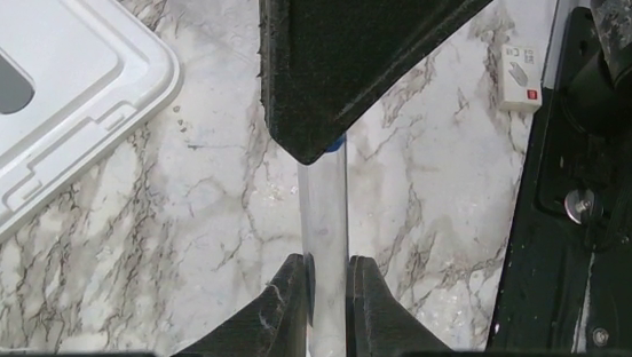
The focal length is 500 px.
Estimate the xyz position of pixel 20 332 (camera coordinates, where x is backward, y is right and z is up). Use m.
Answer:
(-0.337, -0.195, -0.102)

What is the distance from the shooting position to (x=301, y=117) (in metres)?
0.108

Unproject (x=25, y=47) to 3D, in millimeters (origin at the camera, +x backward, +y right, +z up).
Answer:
(-397, -219, 99)

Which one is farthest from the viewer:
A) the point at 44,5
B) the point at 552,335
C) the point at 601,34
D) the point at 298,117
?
the point at 44,5

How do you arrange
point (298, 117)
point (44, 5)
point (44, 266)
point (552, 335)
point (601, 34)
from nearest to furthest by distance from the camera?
1. point (298, 117)
2. point (601, 34)
3. point (552, 335)
4. point (44, 266)
5. point (44, 5)

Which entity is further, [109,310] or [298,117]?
[109,310]

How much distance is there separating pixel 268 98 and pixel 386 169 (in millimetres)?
279

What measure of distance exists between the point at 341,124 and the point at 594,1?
0.945 feet

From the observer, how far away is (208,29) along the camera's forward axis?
424mm

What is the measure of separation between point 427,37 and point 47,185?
1.102ft

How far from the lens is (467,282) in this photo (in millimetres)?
349

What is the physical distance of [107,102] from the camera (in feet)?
1.256

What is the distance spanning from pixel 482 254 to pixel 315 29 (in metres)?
0.295

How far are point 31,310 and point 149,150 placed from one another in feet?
0.442

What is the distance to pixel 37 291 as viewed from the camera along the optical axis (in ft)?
1.137

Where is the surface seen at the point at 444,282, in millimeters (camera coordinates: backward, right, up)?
(-349, 93, -75)

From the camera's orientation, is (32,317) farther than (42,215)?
No

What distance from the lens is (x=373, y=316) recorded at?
0.308 feet

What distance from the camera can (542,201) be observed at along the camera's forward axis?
363 millimetres

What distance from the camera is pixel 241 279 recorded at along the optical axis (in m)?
0.349

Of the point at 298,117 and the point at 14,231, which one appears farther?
the point at 14,231

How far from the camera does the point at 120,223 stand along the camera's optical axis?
364 millimetres

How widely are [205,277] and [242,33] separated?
0.666 ft
